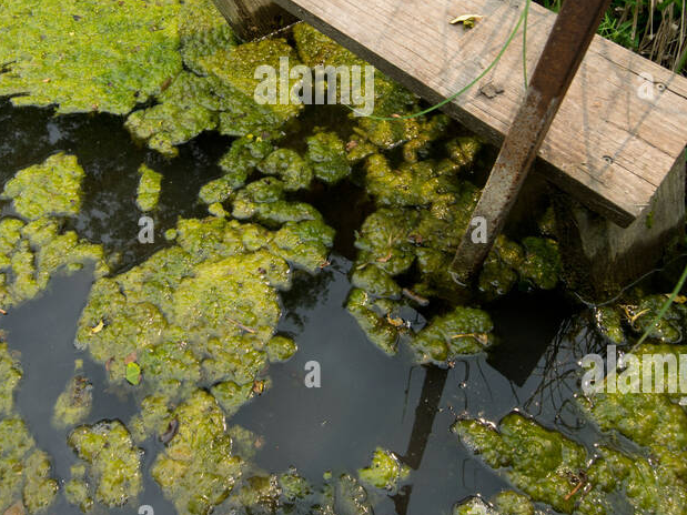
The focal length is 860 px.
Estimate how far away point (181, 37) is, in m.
1.747
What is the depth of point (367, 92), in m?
1.613
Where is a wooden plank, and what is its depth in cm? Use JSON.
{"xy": [423, 36], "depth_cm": 119.7}
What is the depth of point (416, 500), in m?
1.068
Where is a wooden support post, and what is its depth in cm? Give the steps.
Location: (619, 244)
Edges: (565, 269), (684, 202)
Size in pixels = √((684 - 565)² + (269 - 202)²) = 137 px
Physical size ≈ 19.2 cm
Distance = focal length × physical size / size in pixels = 860 × 19.2 / 137 = 120.5 cm
